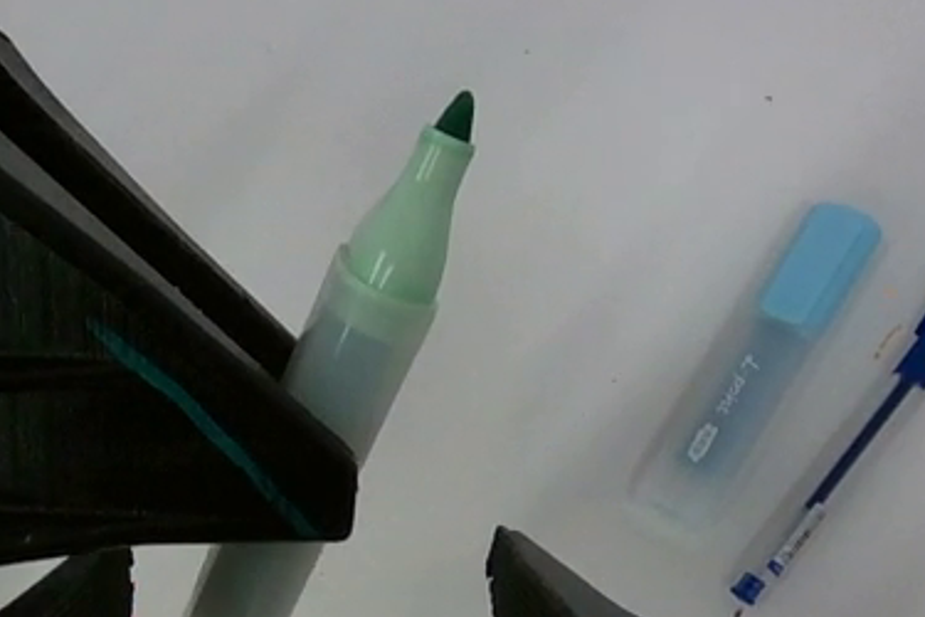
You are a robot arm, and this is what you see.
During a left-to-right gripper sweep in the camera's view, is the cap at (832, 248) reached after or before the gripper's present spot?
after
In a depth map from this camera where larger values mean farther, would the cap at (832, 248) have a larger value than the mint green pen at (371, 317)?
yes
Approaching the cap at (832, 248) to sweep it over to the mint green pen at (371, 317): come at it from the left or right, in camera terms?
right
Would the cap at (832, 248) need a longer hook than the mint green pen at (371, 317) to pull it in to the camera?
yes
